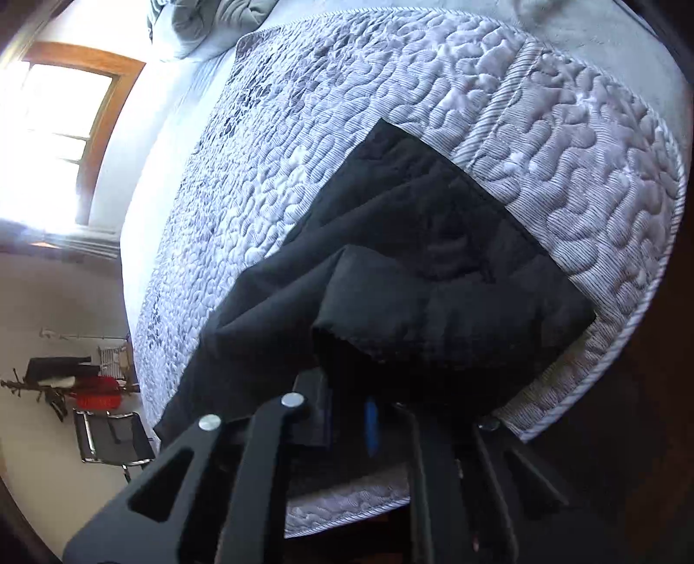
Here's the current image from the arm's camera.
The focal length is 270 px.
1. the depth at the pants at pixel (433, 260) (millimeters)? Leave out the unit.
138
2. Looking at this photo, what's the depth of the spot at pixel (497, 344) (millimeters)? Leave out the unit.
93
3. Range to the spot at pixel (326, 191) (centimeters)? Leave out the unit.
18.6
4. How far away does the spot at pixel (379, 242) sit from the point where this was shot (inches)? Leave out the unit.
6.0
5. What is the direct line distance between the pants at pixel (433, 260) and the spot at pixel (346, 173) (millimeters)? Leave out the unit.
91
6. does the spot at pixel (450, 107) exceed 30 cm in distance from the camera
No
